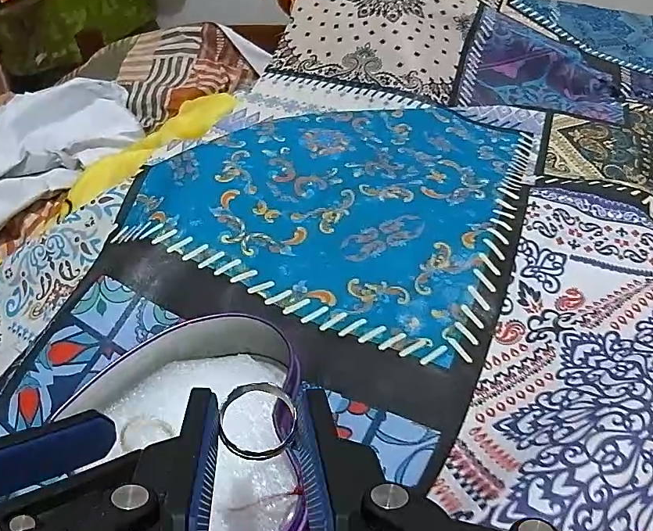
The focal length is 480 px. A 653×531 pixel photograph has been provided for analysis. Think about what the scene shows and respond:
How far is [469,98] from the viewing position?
1.620 feet

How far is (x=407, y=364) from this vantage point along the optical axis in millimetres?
211

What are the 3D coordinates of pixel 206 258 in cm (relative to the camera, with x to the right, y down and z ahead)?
(-6.2, -0.4, 24.5)

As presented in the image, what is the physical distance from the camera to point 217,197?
26.9 centimetres

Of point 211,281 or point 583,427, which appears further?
point 211,281

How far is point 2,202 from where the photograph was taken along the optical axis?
551 mm

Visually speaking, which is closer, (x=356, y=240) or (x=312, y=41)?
(x=356, y=240)

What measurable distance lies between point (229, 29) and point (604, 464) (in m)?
0.970

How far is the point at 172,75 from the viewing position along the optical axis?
0.907 m

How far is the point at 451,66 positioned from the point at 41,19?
1318 millimetres

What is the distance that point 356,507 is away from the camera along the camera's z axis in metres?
0.077

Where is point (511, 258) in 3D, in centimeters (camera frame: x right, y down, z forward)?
(9.7, -0.4, 24.1)

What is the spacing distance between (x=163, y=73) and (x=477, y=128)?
0.763m

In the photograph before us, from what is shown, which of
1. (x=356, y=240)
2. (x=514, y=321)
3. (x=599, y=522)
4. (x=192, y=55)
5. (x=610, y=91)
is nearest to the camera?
(x=599, y=522)

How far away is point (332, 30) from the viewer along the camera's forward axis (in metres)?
0.527

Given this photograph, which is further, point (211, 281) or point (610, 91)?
point (610, 91)

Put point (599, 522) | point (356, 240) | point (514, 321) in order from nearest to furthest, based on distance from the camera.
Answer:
point (599, 522), point (514, 321), point (356, 240)

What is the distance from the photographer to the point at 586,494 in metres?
0.123

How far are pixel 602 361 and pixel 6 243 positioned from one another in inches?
25.77

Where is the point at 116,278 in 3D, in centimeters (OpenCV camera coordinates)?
(-11.2, 0.7, 24.2)

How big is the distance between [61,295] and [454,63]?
465 millimetres

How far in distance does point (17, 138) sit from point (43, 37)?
852mm

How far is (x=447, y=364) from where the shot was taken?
209mm
